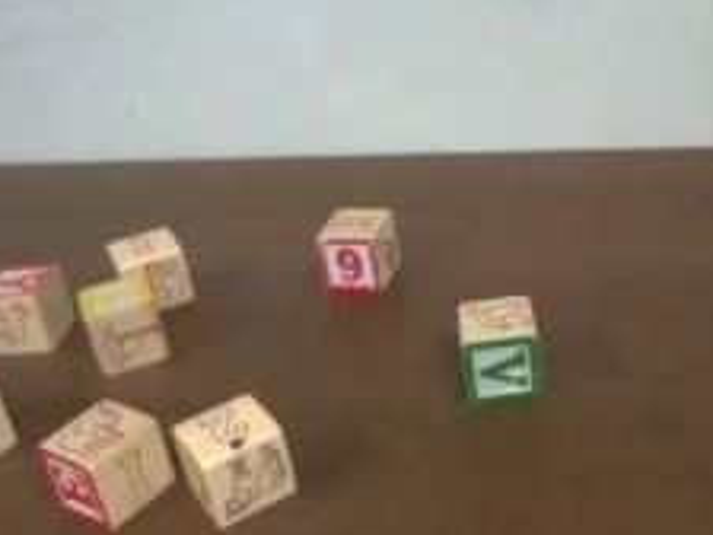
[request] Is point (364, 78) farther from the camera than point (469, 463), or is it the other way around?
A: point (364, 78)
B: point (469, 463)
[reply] A
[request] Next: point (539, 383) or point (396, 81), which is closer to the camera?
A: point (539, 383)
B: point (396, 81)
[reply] A
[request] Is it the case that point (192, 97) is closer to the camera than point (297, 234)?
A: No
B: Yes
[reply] A
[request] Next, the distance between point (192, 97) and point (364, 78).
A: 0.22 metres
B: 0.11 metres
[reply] B
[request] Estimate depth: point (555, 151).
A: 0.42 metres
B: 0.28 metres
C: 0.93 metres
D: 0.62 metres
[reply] D
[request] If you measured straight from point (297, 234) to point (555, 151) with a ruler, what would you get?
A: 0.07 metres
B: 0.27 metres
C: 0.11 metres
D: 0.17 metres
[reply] D
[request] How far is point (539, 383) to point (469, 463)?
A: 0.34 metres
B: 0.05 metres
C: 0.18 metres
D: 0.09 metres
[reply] B
